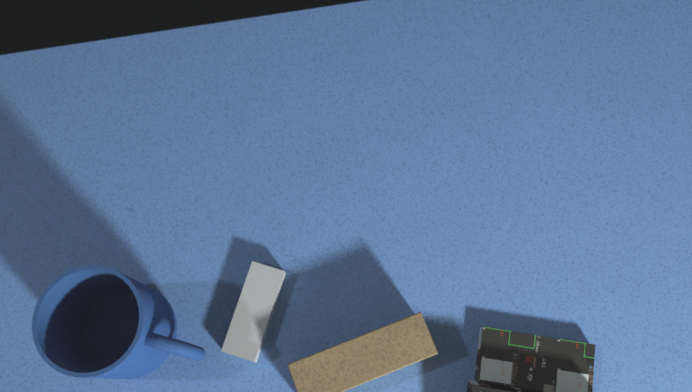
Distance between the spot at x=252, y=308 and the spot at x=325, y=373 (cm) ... 8.1 cm
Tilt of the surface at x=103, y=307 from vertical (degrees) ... 90°
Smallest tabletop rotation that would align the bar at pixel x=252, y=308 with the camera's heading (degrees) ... 17°
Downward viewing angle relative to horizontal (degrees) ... 75°
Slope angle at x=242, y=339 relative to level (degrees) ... 0°
